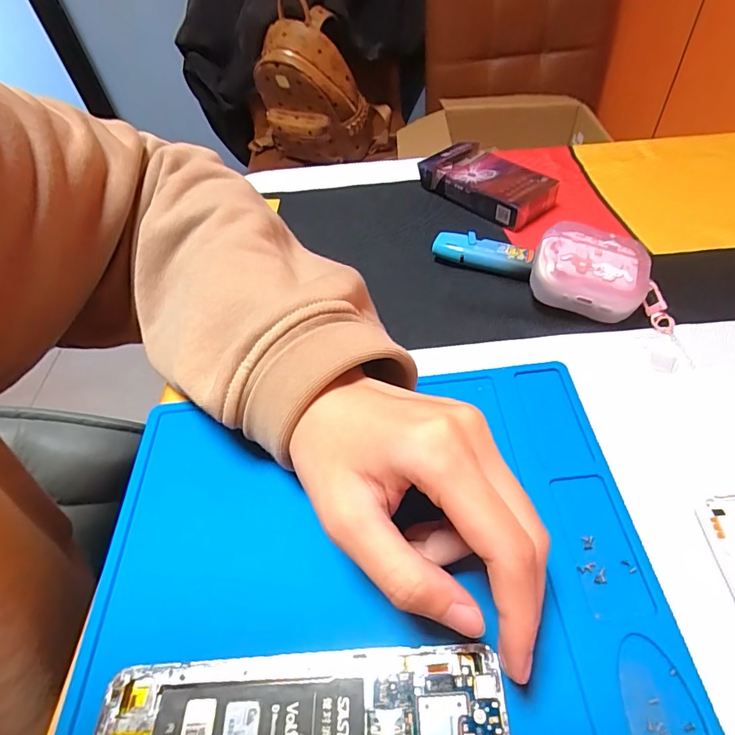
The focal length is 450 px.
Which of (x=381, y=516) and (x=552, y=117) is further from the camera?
(x=552, y=117)

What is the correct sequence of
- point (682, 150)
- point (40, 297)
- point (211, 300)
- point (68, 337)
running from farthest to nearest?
point (682, 150), point (68, 337), point (40, 297), point (211, 300)

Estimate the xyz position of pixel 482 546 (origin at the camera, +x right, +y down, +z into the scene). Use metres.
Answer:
(0.035, 0.054, 0.132)

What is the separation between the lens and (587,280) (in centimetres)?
25.1

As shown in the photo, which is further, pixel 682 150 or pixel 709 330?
pixel 682 150

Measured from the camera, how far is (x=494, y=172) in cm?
35.7

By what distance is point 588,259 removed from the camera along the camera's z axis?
256 millimetres

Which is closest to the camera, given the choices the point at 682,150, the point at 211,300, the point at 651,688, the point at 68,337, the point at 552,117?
the point at 651,688

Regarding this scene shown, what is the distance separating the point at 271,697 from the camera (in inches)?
6.28

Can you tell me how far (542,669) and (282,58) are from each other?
3.464 feet

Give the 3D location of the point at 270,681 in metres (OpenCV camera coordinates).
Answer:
(-0.035, 0.113, 0.162)

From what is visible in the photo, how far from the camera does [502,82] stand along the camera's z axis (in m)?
1.053

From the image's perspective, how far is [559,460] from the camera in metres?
0.209

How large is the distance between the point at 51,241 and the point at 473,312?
24.5 centimetres

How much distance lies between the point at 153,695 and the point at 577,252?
0.944 ft

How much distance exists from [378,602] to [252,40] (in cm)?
119.4

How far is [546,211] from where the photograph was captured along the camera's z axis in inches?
13.53

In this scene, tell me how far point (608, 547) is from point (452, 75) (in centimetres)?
116.3

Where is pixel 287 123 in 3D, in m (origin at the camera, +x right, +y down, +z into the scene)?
(-0.172, -0.537, 1.033)

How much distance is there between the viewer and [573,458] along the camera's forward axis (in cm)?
21.0

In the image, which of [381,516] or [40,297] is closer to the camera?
[381,516]

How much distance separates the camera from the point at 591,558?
18.0 centimetres

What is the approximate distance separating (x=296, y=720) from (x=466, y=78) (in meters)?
1.241
